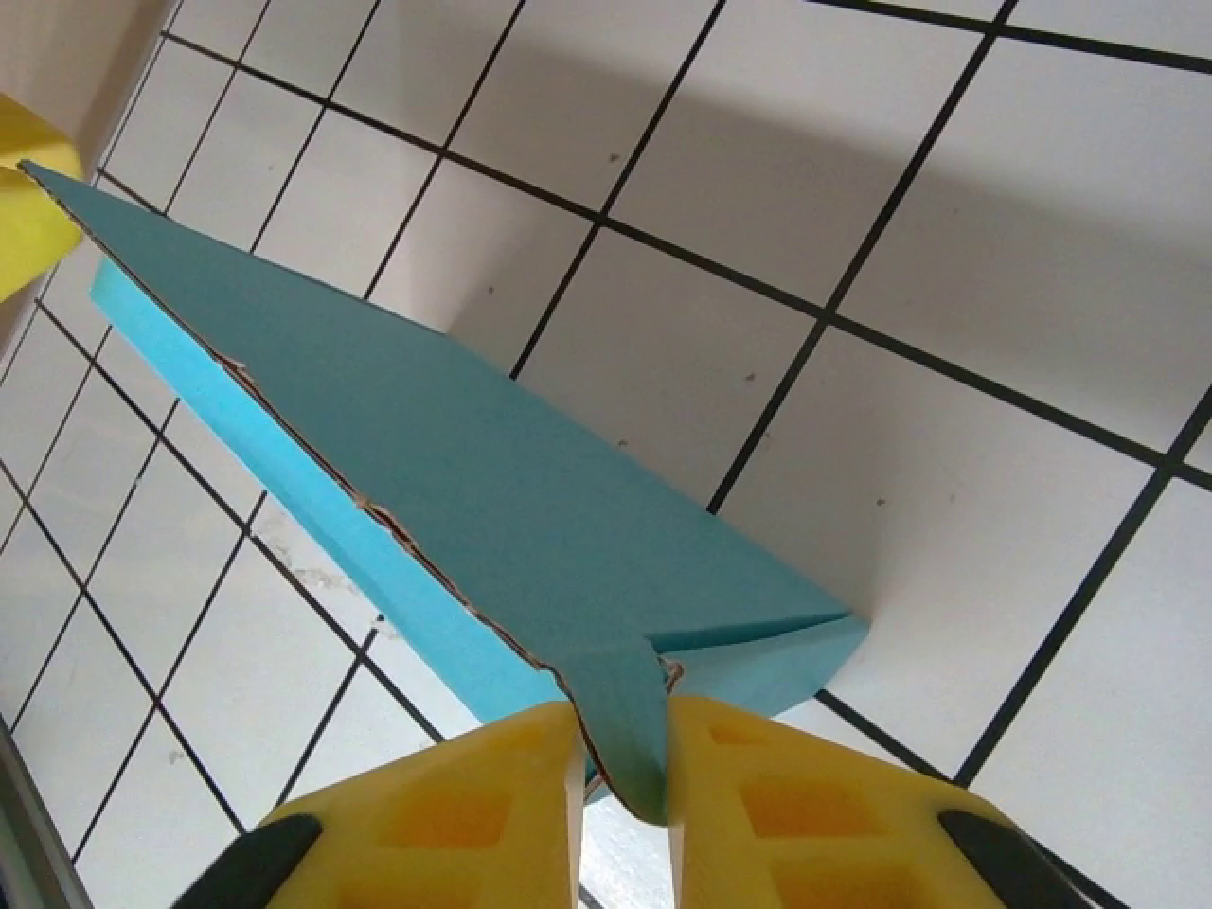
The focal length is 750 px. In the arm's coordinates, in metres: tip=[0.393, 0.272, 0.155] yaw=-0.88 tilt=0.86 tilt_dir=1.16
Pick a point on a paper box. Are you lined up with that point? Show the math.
Paper box: at (271, 345)
Where the gripper would land, going straight down: (849, 698)
Gap right in the image ~ -0.082 m
Gap up in the image ~ 0.075 m
Image right, in the arm's axes = (cos(yaw), sin(yaw)) = (cos(-0.88), sin(-0.88)) = (0.637, -0.771)
Image up, in the arm's axes = (-sin(yaw), cos(yaw)) = (0.771, 0.637)
Move = gap right * image right + gap up * image up = -0.082 * (0.637, -0.771) + 0.075 * (0.771, 0.637) = (0.006, 0.111) m
Goal = tip + move = (0.393, 0.272) + (0.006, 0.111) = (0.399, 0.383) m
Length of the move = sqrt(0.006**2 + 0.111**2) = 0.111 m
Lined up (within 0.02 m)? 0.111 >= 0.02, so no
